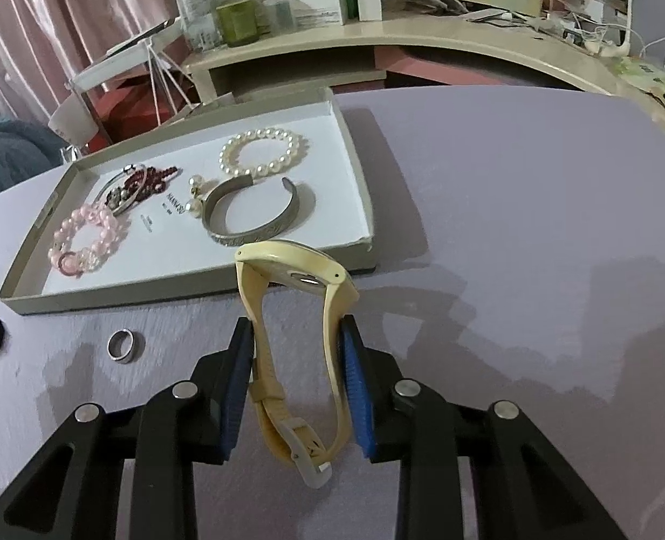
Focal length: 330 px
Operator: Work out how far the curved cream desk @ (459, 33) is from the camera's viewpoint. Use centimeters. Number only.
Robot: 48.0
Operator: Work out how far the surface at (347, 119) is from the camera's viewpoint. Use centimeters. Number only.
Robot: 28.3
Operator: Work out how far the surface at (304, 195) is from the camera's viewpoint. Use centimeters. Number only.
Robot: 22.4
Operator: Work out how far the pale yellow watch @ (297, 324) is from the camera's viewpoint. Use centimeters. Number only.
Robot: 16.9
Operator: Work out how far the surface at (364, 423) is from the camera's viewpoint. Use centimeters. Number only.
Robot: 7.6
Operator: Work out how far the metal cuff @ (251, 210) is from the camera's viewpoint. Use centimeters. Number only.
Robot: 22.3
